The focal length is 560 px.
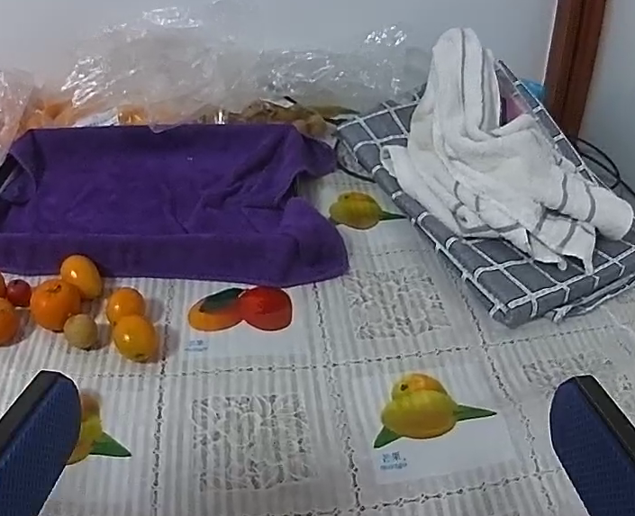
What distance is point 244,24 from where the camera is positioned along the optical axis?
0.592 m

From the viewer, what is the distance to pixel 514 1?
2.227ft

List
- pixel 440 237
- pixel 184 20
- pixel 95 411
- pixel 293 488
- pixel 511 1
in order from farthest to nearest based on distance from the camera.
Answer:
pixel 511 1 > pixel 184 20 > pixel 440 237 > pixel 95 411 > pixel 293 488

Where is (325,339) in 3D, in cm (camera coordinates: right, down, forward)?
(0.6, 6.2, 42.2)

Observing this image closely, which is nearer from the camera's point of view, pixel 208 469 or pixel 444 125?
pixel 208 469

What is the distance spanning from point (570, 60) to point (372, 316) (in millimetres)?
525

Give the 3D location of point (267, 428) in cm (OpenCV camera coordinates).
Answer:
(-3.3, 11.4, 35.8)

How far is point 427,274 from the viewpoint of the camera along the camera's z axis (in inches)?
18.94

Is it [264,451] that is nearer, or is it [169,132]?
[264,451]

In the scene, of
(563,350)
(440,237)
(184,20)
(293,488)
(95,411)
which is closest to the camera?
(293,488)

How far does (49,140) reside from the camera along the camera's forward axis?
590mm

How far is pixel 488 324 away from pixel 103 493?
0.315 metres

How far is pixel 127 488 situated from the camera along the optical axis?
31.5 cm

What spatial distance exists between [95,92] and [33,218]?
6.93 inches

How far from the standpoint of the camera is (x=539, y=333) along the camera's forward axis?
1.396 ft

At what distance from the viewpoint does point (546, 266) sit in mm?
459

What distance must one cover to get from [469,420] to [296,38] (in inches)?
20.62

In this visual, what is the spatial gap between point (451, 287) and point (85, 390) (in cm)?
30.8

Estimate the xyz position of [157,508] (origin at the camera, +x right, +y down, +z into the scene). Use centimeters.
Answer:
(-9.7, 15.5, 30.6)

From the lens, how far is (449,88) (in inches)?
20.51

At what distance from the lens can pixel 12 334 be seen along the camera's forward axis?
1.295 ft

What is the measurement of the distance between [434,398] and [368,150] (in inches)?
11.54

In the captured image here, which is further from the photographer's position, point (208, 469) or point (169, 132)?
point (169, 132)
